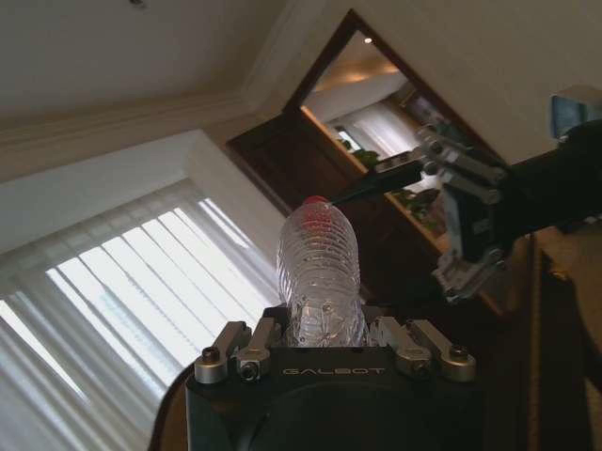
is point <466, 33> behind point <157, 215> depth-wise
No.
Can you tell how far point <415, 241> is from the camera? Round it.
8 ft.
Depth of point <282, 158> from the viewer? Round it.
8 ft.
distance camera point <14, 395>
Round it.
6 ft.
